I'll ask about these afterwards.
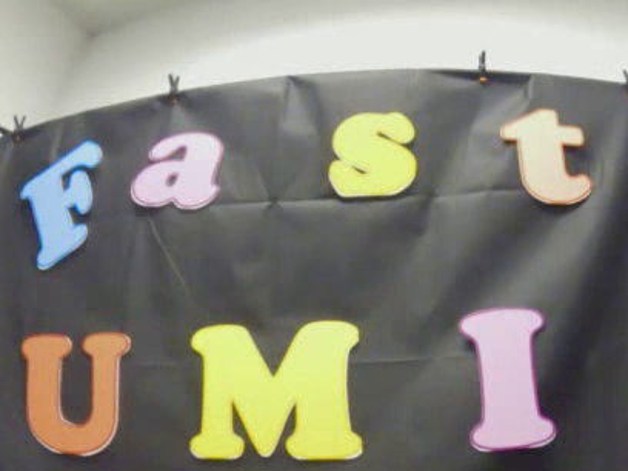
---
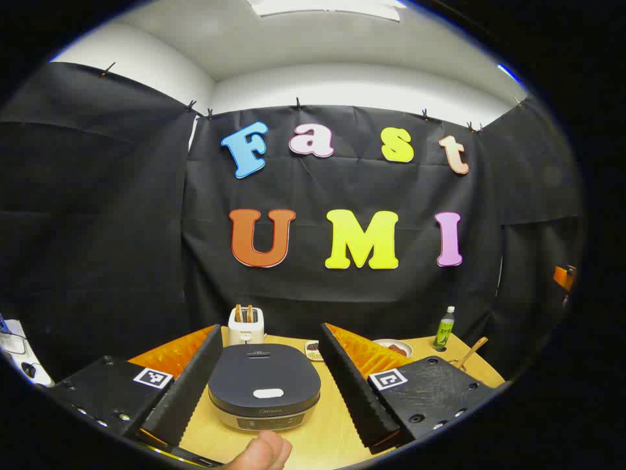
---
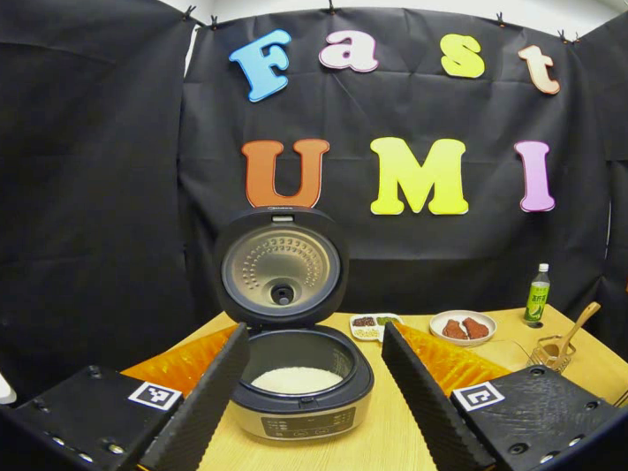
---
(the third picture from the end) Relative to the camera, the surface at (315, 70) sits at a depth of 1.269 metres.
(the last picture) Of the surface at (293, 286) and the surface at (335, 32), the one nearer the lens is the surface at (293, 286).
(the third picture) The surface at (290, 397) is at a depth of 0.309 metres.
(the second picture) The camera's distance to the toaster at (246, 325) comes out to 0.577 metres.
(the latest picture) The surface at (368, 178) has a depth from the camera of 0.922 metres.
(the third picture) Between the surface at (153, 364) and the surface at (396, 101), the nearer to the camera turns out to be the surface at (153, 364).
